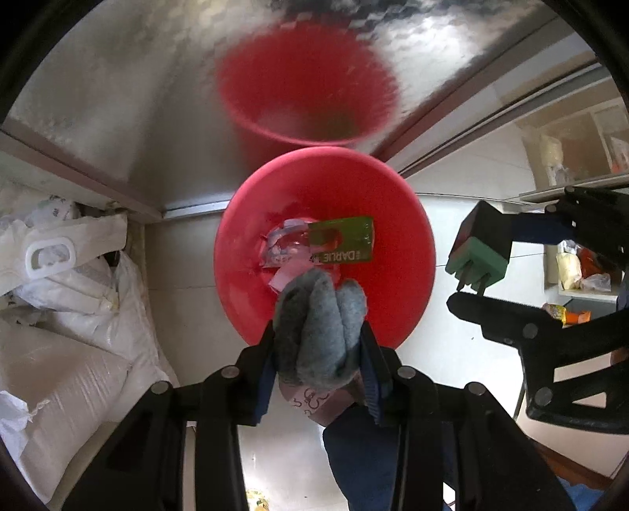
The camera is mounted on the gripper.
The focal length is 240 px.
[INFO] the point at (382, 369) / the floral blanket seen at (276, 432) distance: not in this picture
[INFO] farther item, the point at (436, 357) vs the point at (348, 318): the point at (436, 357)
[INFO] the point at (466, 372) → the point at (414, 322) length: 554 millimetres
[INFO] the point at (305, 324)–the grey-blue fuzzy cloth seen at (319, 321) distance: 7 millimetres
